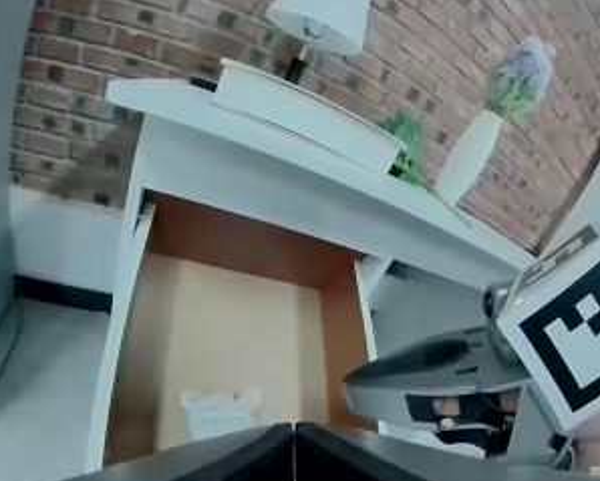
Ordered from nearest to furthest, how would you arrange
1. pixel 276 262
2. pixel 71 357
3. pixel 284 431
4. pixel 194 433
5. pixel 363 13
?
pixel 284 431 → pixel 194 433 → pixel 276 262 → pixel 363 13 → pixel 71 357

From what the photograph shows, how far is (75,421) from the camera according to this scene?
55.5 centimetres

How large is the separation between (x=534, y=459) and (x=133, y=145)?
0.911 metres

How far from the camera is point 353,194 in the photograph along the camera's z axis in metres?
0.336

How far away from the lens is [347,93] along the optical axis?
0.837m

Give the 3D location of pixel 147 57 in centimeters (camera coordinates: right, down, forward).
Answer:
(-35.8, -45.5, 64.8)

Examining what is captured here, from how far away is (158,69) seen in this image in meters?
0.670

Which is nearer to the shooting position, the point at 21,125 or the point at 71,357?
the point at 21,125

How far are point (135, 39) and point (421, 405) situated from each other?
2.872ft

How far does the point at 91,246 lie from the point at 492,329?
0.960 meters

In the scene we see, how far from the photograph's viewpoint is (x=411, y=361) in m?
0.213

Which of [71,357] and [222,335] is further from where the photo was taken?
[71,357]

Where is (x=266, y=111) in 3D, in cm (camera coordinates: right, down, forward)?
(-3.3, -13.5, 31.0)

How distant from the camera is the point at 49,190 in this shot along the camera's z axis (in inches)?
27.76

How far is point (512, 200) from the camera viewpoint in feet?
4.097

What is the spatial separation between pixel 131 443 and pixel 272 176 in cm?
31.9

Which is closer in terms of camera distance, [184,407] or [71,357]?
[184,407]

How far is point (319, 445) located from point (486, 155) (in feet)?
2.261

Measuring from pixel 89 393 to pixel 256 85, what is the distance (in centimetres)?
82.3

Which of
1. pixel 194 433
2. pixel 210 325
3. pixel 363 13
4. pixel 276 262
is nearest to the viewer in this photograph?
pixel 194 433

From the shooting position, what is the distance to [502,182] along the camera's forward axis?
117.2 cm

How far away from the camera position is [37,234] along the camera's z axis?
71.5 centimetres

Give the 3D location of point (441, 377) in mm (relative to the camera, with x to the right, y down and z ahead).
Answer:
(85, 79, 160)
